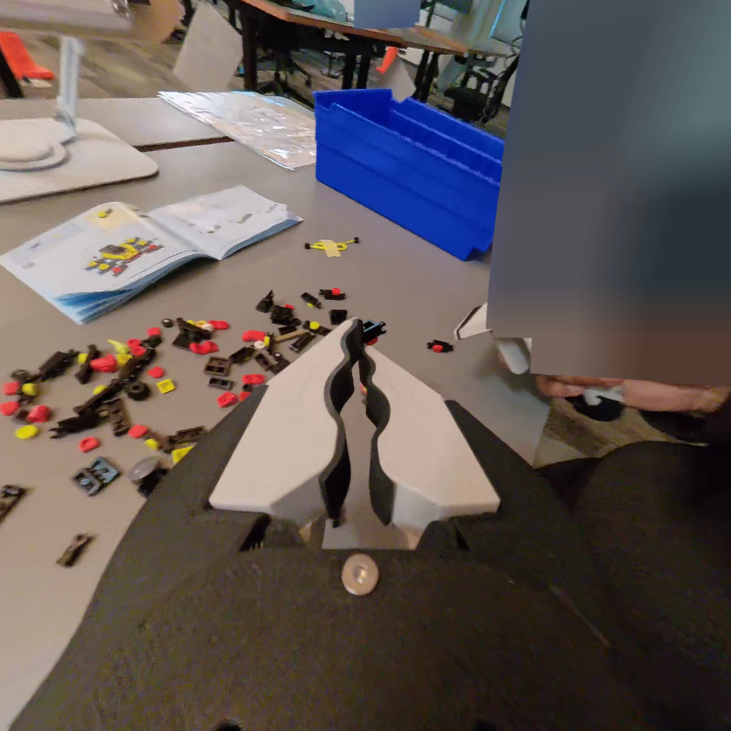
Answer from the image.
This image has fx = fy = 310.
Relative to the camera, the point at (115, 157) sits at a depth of 37.2 centimetres.
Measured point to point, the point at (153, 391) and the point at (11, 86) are 203.5 centimetres apart.
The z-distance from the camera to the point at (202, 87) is 204.2 centimetres.
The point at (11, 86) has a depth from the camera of 125.8 centimetres.
